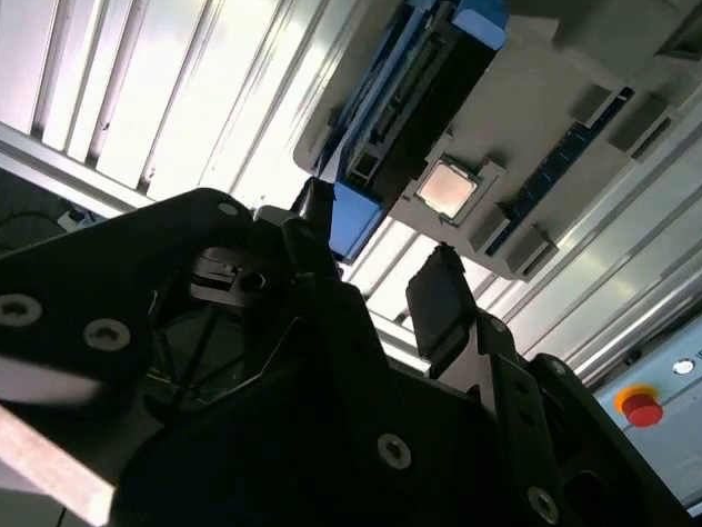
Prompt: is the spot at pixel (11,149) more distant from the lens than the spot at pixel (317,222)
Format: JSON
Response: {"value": true}

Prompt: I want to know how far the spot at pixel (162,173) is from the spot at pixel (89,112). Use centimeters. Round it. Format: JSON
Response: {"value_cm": 6}

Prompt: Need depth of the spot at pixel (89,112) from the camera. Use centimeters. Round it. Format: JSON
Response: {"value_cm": 31}

